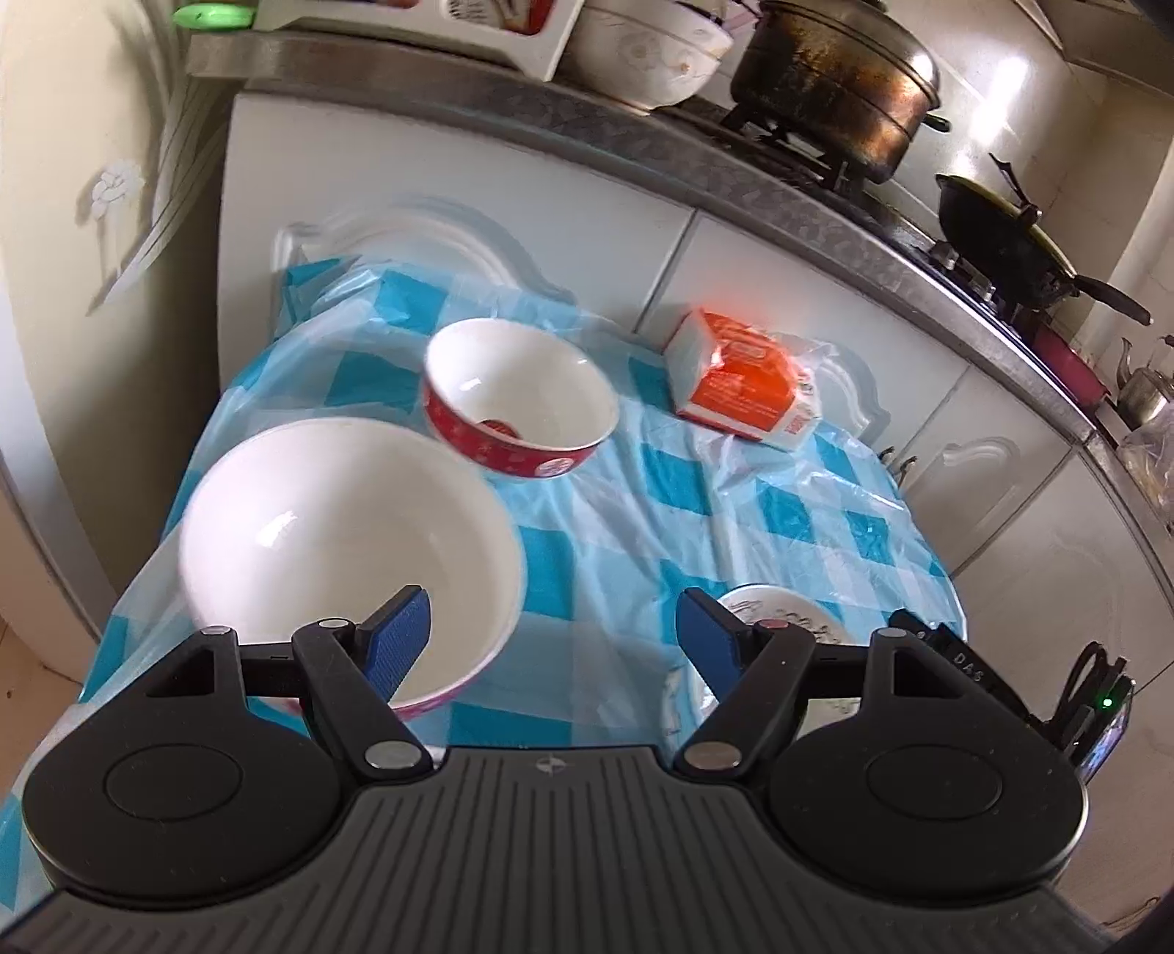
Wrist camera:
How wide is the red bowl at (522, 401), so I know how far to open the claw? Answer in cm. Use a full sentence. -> The width of the red bowl at (522, 401) is 11.3 centimeters.
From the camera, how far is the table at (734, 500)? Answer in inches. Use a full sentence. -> Looking through the camera, the table at (734, 500) is about 15.7 inches away.
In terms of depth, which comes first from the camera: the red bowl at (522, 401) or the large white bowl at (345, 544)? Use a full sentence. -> In the depth comparison of the red bowl at (522, 401) and the large white bowl at (345, 544), the closer one is the large white bowl.
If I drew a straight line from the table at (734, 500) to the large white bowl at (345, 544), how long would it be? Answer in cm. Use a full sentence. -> Going straight from the table at (734, 500) to the large white bowl at (345, 544) covers 28.4 centimeters.
